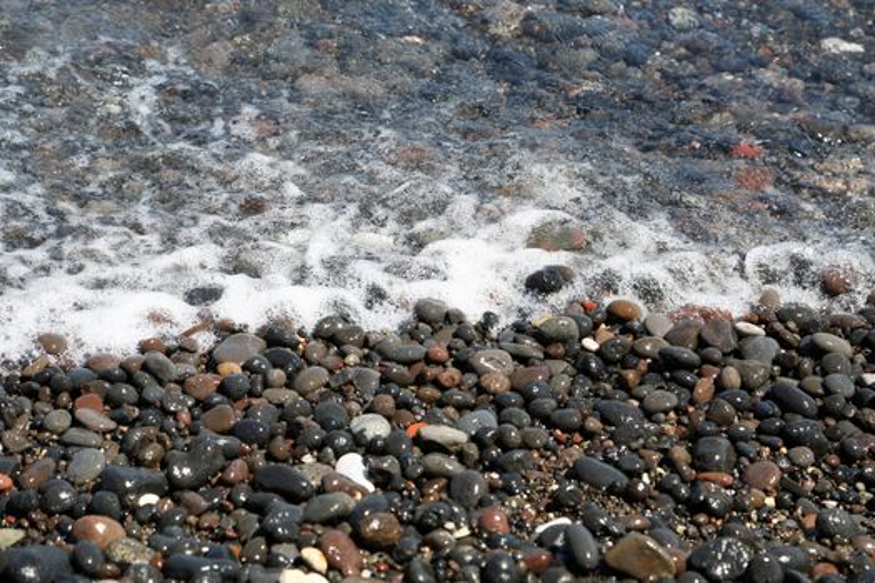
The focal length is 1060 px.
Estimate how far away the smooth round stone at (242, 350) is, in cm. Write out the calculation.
Endpoints: (215, 361), (260, 337)
Physical size ≈ 25.6 cm
Apparent size = √((260 − 215)² + (361 − 337)²) = 51 px
Depth = focal length × physical size / apparent size = 1060 × 25.6 / 51 = 532.1 cm
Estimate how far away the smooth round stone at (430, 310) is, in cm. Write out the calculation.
Endpoints: (413, 311), (447, 311)
Physical size ≈ 18.3 cm
Apparent size = 447 − 413 = 34 px
Depth = focal length × physical size / apparent size = 1060 × 18.3 / 34 = 570.5 cm
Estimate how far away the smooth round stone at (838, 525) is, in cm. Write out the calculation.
Endpoints: (816, 525), (859, 525)
Physical size ≈ 17.5 cm
Apparent size = 859 − 816 = 43 px
Depth = focal length × physical size / apparent size = 1060 × 17.5 / 43 = 431.4 cm
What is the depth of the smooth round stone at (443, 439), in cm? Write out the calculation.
Endpoints: (420, 428), (466, 444)
Physical size ≈ 21.8 cm
Apparent size = √((466 − 420)² + (444 − 428)²) = 49 px
Depth = focal length × physical size / apparent size = 1060 × 21.8 / 49 = 471.6 cm
